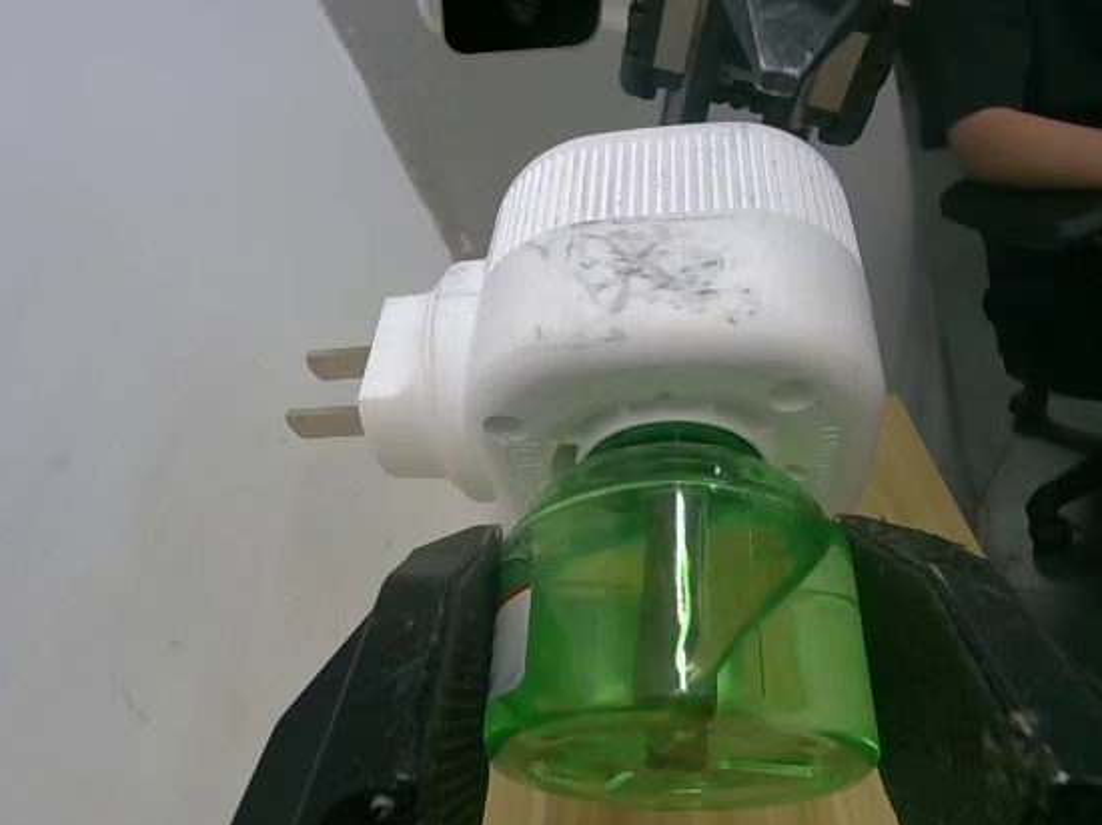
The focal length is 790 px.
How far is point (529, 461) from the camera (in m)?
0.097
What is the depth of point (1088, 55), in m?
0.855
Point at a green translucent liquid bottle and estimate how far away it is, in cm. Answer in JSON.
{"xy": [682, 669], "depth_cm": 6.8}
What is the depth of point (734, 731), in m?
0.070
